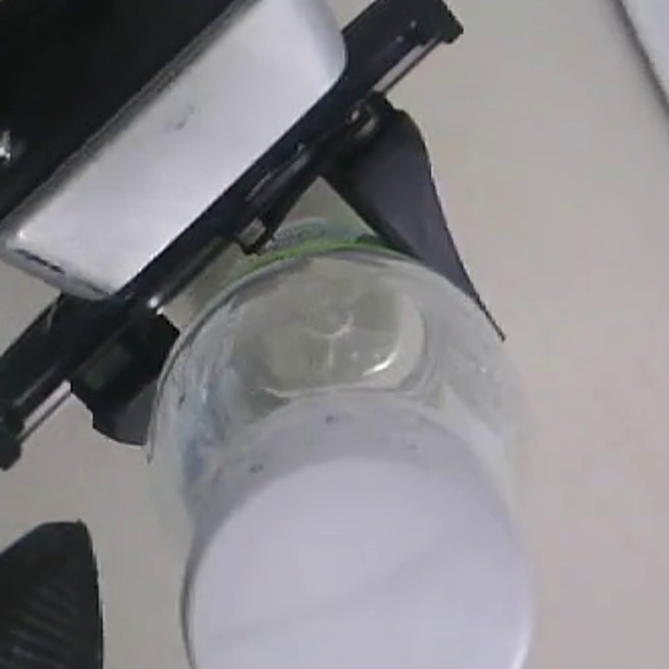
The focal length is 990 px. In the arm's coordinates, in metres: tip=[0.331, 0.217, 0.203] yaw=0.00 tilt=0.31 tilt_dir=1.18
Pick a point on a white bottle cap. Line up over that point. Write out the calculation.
White bottle cap: at (361, 597)
Going straight down, the gripper lands at: (409, 595)
Gap right in the picture ≈ -0.006 m
Gap up in the picture ≈ 0.000 m
Picture right, in the arm's axes = (cos(yaw), sin(yaw)) = (cos(0.00), sin(0.00)) = (1.000, 0.000)
Picture up, in the arm's axes = (-sin(yaw), cos(yaw)) = (0.000, 1.000)
Move = gap right * picture right + gap up * picture up = -0.006 * (1.000, 0.000) + 0.000 * (0.000, 1.000) = (-0.006, 0.000) m
Goal = tip + move = (0.331, 0.217) + (-0.006, 0.000) = (0.325, 0.217) m
Length of the move = sqrt((-0.006)^2 + 0.000^2) = 0.006 m
Lined up already (within 0.02 m)? 0.006 < 0.02, so yes
